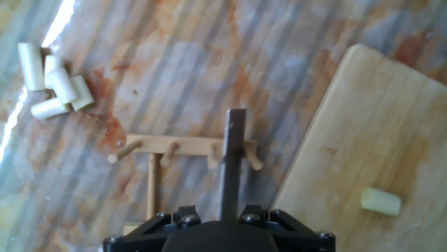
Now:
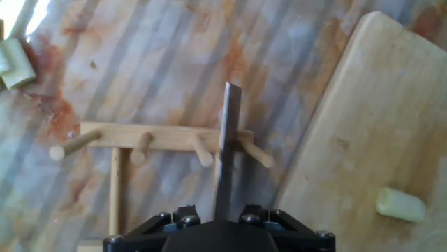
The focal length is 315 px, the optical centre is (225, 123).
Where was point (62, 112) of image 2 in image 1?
[113, 127]
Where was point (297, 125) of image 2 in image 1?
[294, 136]
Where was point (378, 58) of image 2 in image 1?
[361, 82]
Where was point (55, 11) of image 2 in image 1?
[108, 53]
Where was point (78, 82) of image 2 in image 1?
[124, 104]
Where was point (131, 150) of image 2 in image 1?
[162, 155]
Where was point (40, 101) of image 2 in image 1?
[97, 119]
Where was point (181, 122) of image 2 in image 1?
[200, 133]
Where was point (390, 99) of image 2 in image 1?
[371, 115]
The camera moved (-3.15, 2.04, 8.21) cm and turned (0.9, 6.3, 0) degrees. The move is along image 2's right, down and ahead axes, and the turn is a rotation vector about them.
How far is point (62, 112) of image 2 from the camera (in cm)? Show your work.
In image 1: (113, 127)
Lens distortion: small
Without the rotation = (113, 127) rotated by (-0.9, -6.3, 0) degrees = (72, 132)
Disparity in y = 132 - 112 = 20 px
Pixels from centre = 132 - 123 = 9 px
Depth = (focal length * move down - pixels from centre * move ahead) / disparity = (315 * 2.04 - 9 * 8.21) / 20 = (642.6 - 73.89) / 20 = 568.71 / 20 = 28.4 cm
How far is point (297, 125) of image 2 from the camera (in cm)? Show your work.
In image 1: (294, 136)
Lens distortion: small
Without the rotation = (294, 136) rotated by (-0.9, -6.3, 0) degrees = (258, 141)
Disparity in x = 258 - 297 = -39 px
Pixels from centre = 258 - 225 = 33 px
Depth = (focal length * move right - pixels from centre * move ahead) / disparity = (315 * (-3.15) - 33 * 8.21) / (-39) = (-992.25 - 270.93) / (-39) = -1263.18 / (-39) = 32.4 cm
